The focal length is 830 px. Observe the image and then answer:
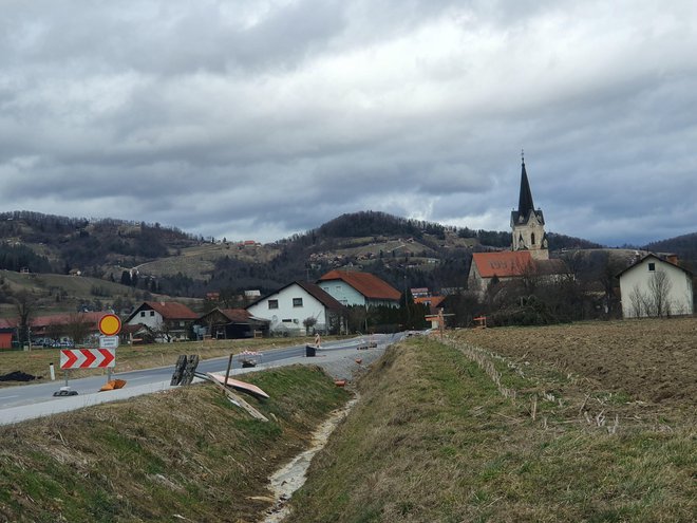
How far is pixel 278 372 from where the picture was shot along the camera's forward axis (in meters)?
32.5

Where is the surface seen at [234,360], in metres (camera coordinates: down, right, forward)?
(6.04, -6.91, 50.38)

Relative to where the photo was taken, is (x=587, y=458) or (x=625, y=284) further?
(x=625, y=284)

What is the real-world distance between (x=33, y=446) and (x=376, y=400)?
1271 centimetres

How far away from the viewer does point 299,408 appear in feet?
91.4

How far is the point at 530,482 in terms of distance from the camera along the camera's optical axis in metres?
8.94

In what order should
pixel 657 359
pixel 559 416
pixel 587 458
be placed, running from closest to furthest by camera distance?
pixel 587 458 < pixel 559 416 < pixel 657 359

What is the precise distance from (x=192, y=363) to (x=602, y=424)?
15.6 metres

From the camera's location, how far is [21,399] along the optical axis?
2402cm

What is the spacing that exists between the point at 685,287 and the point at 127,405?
231 feet

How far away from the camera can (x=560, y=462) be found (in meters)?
9.28

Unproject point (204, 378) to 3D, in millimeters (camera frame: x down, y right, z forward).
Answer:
(3520, -4328, 24844)

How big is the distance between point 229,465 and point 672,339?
63.8 feet

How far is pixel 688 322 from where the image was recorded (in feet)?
164

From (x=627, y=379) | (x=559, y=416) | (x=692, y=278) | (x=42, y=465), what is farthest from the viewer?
(x=692, y=278)

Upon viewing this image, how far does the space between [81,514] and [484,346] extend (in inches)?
1231

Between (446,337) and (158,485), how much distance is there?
42774mm

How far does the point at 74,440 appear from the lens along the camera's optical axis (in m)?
12.9

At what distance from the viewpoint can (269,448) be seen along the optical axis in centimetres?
2058

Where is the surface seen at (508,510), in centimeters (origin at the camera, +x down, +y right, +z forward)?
(250, 160, 830)

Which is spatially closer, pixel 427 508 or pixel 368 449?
pixel 427 508

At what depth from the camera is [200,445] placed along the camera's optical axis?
17.0 meters

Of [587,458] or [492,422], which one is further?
[492,422]
